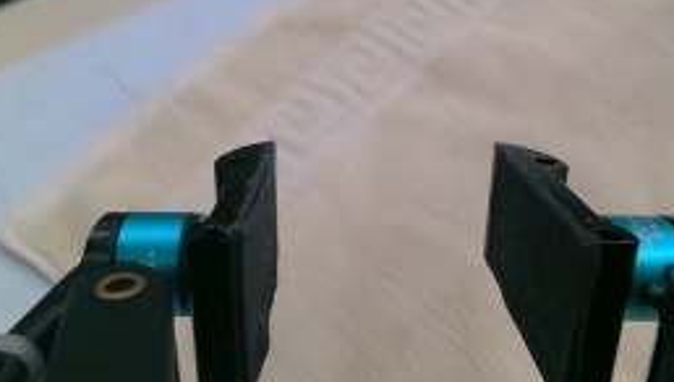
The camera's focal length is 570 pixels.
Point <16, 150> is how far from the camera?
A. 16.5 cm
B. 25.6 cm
B
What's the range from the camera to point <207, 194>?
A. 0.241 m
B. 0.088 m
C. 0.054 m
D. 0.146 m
A
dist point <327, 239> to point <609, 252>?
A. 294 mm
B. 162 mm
B
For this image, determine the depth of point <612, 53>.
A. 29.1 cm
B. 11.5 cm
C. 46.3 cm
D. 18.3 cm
A
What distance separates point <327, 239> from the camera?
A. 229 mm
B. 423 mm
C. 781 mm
A
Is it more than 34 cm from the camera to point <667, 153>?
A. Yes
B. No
B
